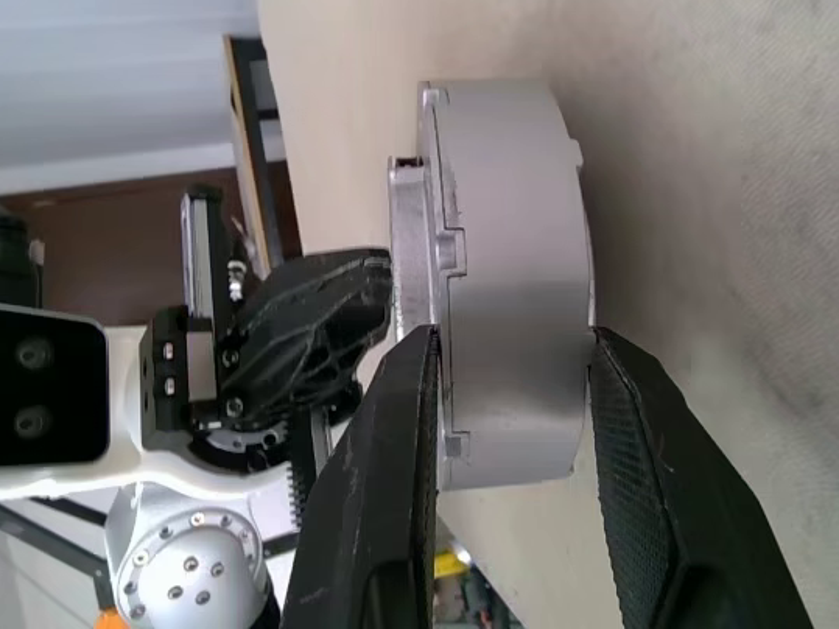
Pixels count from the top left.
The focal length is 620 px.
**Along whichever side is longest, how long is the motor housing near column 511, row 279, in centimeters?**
7.1 centimeters.

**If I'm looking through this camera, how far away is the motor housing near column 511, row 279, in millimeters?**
91 millimeters.

